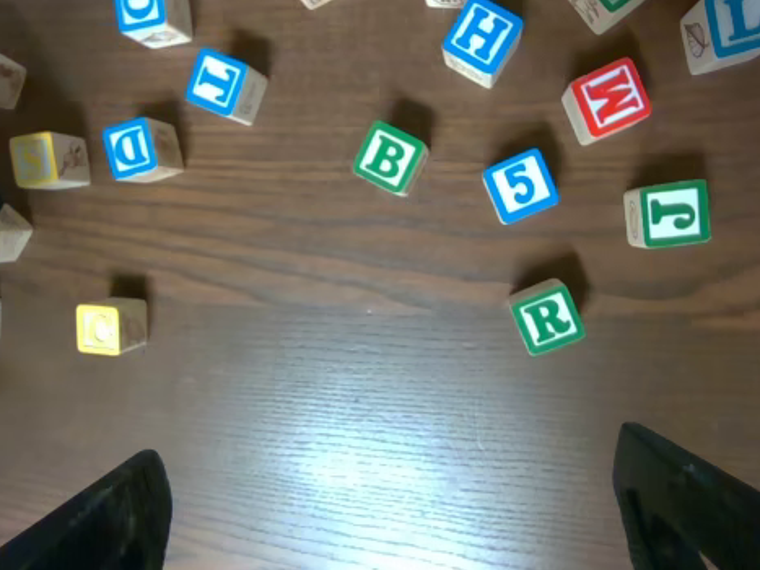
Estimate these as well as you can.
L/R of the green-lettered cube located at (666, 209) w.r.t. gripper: right
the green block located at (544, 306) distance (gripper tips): 20.0 cm
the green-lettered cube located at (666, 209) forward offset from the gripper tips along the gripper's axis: 17.8 cm
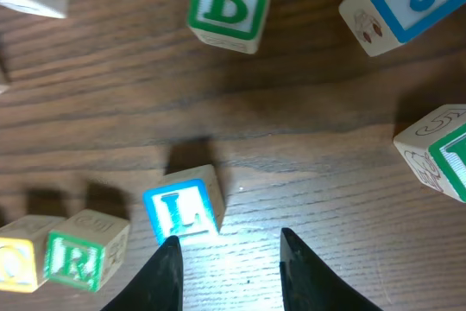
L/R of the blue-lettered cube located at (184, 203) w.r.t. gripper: left
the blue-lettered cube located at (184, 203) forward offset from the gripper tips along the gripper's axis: 3.5 cm
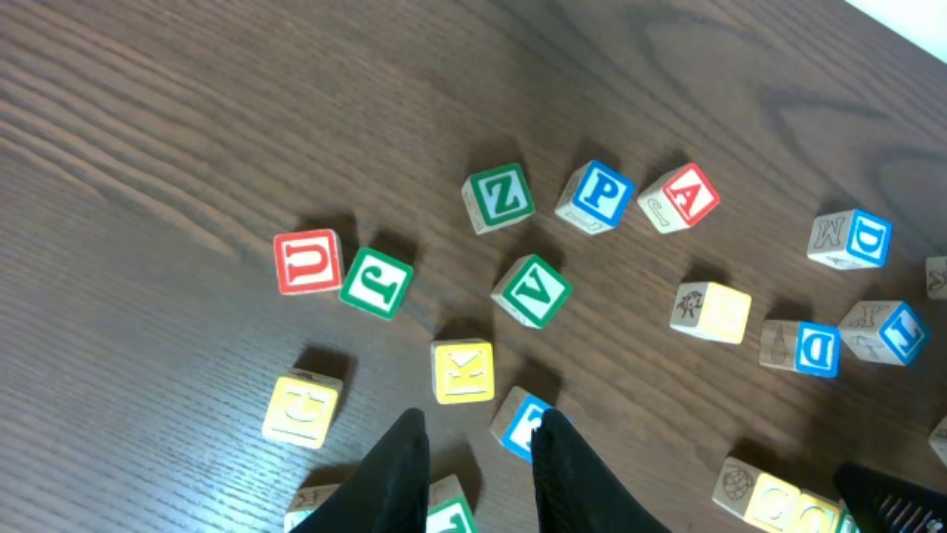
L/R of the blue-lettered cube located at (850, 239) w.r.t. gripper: right
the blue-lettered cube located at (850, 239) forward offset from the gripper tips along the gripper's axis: 20.7 cm
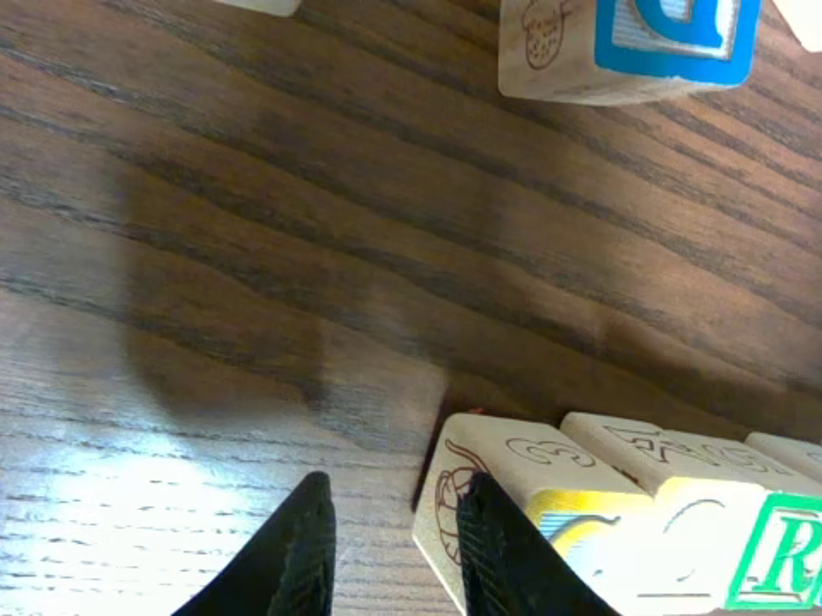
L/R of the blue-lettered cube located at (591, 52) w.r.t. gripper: right
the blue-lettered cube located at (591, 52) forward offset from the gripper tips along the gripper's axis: 1.8 cm
